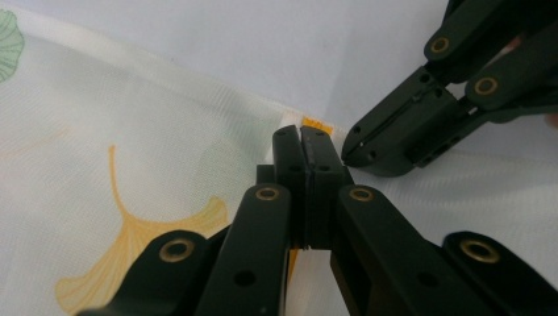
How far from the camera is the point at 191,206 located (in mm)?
105

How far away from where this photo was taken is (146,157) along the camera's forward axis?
0.111 meters

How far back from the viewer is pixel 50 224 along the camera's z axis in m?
0.101

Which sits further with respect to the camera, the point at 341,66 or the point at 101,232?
the point at 341,66

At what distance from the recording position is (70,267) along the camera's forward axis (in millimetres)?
97

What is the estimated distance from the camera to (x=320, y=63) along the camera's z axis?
0.133 meters

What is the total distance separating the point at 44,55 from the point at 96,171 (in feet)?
0.203

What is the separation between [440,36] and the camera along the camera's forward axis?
92mm

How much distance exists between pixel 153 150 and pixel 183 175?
16 mm

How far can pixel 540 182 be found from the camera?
118mm

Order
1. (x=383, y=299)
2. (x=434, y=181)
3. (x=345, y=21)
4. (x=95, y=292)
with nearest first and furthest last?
1. (x=383, y=299)
2. (x=95, y=292)
3. (x=434, y=181)
4. (x=345, y=21)

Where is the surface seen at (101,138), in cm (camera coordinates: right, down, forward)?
(-7.0, -0.8, 11.3)

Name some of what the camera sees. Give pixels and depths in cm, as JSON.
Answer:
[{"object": "hem", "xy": [278, 117], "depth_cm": 12.0}]

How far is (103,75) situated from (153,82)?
0.022 meters

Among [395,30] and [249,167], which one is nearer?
[249,167]

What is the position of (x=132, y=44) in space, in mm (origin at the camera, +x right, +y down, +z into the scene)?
(-67, -52, 129)

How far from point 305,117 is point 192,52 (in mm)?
61

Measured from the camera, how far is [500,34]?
8.9cm
